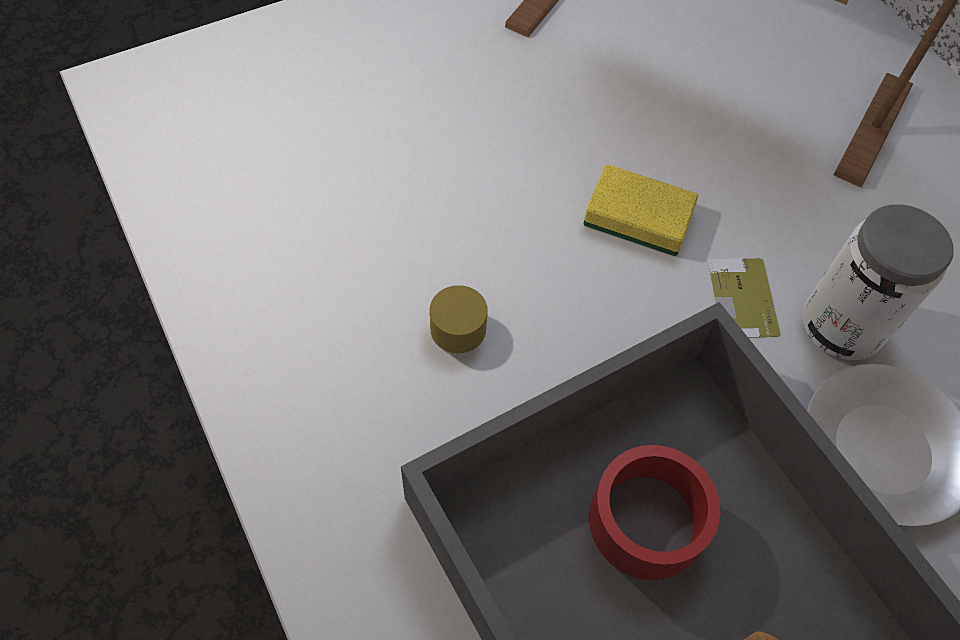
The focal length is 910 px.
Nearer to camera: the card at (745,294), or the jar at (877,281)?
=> the jar
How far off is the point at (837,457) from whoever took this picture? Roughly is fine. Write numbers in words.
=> seventy centimetres
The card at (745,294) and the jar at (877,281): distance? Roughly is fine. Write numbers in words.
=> fifteen centimetres
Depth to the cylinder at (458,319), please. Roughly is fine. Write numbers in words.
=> seventy-nine centimetres
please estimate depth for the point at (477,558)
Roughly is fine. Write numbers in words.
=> seventy-two centimetres
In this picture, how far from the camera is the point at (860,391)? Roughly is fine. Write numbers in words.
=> eighty centimetres
